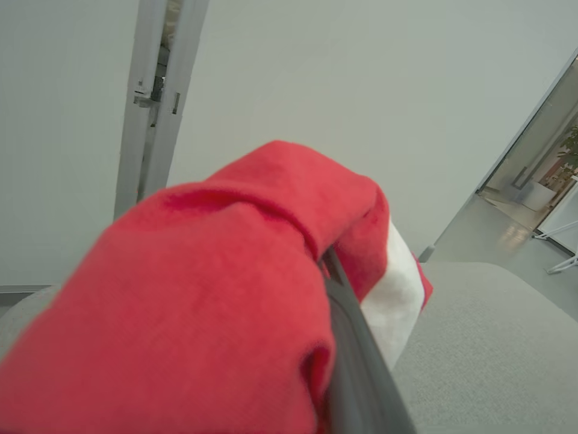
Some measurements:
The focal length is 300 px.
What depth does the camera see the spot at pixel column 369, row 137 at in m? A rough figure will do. 0.69
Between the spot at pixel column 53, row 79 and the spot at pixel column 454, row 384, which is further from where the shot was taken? spot at pixel column 53, row 79
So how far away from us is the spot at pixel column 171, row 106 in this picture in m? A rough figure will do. 0.50
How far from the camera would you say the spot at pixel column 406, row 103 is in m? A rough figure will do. 0.67
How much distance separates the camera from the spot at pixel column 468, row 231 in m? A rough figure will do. 2.48
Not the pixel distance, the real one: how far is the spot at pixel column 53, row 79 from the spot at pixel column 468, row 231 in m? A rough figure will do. 2.79
